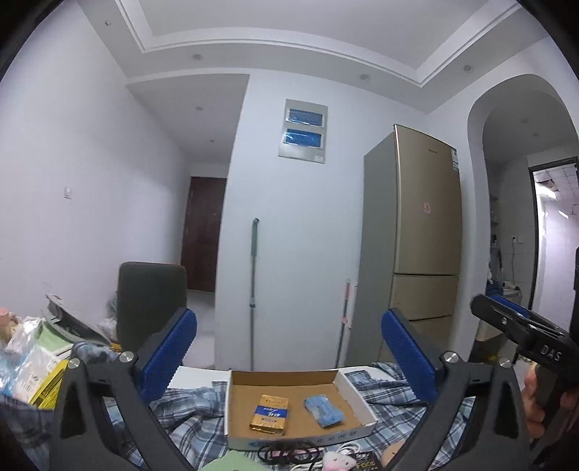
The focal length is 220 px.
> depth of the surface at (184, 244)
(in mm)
I'd say 3888 millimeters.
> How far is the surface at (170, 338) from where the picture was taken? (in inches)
Approximately 3.2 inches.
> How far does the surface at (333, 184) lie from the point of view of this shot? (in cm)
Depth: 150.2 centimeters.
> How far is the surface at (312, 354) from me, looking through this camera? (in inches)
It's about 58.0 inches away.
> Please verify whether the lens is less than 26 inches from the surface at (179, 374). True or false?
True.
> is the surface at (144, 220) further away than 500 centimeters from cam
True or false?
False.
